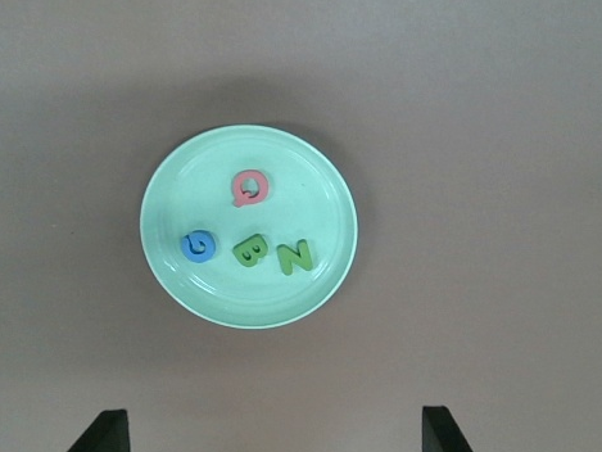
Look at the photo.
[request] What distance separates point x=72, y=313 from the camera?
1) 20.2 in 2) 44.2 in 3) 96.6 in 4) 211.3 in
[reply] 1) 20.2 in
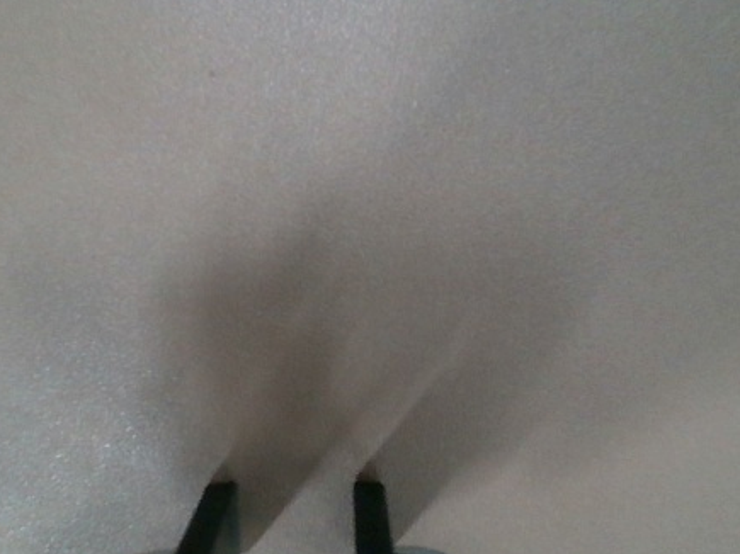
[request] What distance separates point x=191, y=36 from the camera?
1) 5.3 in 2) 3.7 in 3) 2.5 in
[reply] 1) 5.3 in
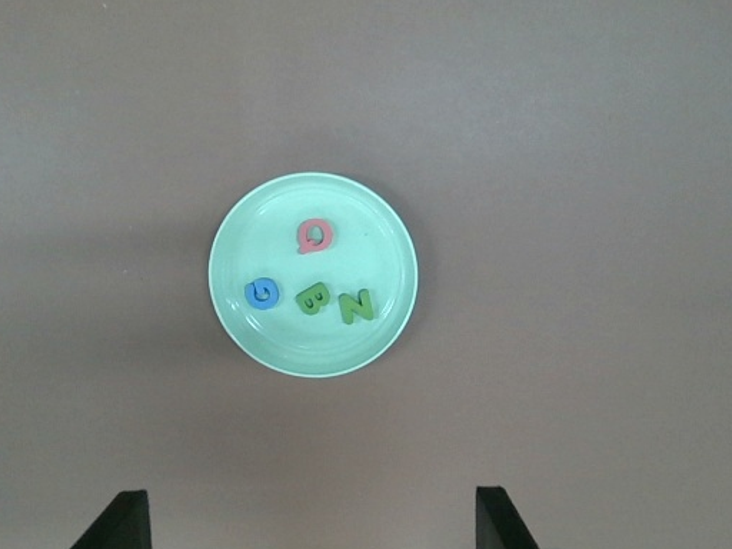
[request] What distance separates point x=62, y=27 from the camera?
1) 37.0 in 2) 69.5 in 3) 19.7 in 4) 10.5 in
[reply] 3) 19.7 in
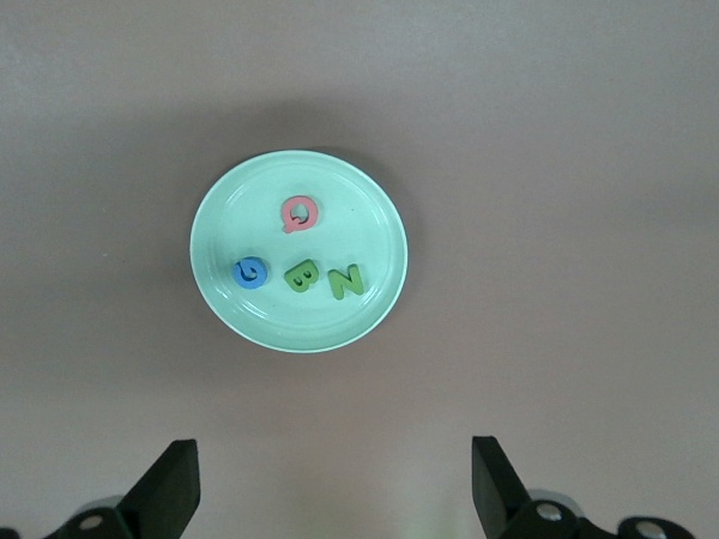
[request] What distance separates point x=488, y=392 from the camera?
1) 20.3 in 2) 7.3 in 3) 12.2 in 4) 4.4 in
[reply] 1) 20.3 in
